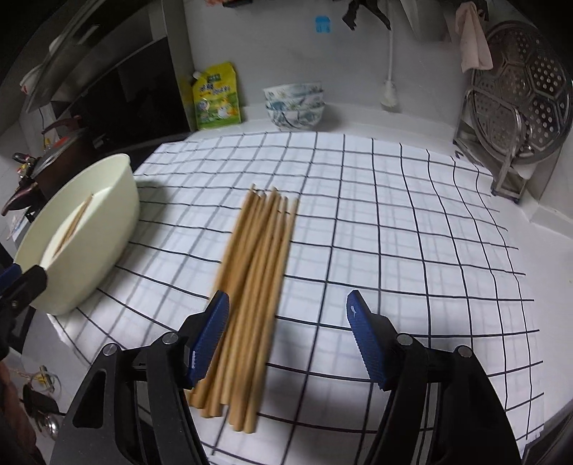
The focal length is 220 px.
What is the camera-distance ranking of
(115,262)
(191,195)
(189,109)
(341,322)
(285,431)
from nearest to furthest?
(285,431) < (341,322) < (115,262) < (191,195) < (189,109)

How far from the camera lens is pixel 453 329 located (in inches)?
5.39

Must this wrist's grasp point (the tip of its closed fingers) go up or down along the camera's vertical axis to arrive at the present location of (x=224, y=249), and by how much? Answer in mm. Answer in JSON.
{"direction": "up", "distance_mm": 31}

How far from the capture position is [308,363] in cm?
14.0

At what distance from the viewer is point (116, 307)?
17.3 cm

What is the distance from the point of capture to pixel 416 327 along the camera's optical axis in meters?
0.15

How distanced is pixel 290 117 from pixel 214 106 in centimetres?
24.7

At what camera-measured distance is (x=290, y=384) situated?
0.428ft

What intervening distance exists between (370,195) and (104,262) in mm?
328

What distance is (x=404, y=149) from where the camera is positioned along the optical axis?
0.29 meters

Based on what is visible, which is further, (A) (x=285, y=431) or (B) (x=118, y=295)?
(B) (x=118, y=295)

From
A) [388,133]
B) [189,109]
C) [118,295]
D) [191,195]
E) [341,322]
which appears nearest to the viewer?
[341,322]

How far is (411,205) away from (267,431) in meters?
0.28

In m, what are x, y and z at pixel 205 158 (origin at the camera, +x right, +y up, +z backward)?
(-0.148, 0.153, -0.355)

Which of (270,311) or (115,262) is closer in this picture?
(270,311)

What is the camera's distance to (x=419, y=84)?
1.062 feet

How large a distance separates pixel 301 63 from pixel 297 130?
0.19 meters

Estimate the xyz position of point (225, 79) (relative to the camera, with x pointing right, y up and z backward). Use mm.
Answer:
(-155, 407, -414)

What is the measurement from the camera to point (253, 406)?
11.8 cm

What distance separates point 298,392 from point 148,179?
1.345 ft

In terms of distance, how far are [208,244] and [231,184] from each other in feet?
0.36

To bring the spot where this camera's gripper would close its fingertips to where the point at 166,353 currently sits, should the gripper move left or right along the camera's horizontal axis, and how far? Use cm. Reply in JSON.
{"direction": "left", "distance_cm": 4.5}

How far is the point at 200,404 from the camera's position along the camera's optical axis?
11.7 centimetres

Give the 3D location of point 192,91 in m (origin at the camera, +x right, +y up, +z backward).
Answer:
(-0.248, 0.397, -0.430)

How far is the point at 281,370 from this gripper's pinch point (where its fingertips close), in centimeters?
5.5

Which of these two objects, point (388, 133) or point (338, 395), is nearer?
point (338, 395)

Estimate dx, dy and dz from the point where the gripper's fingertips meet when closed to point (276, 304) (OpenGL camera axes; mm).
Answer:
(-10, -13, -44)
